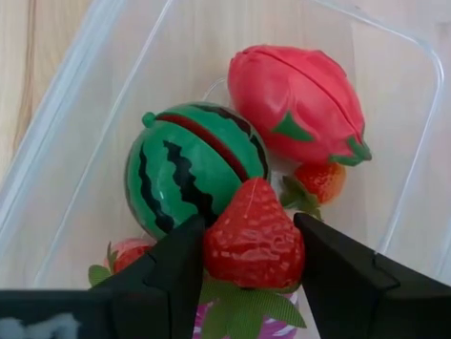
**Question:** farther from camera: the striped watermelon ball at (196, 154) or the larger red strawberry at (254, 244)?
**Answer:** the striped watermelon ball

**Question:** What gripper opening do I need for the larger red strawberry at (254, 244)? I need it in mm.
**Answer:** 28 mm

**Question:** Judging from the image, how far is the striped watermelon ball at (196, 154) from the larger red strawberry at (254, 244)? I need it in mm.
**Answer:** 38 mm

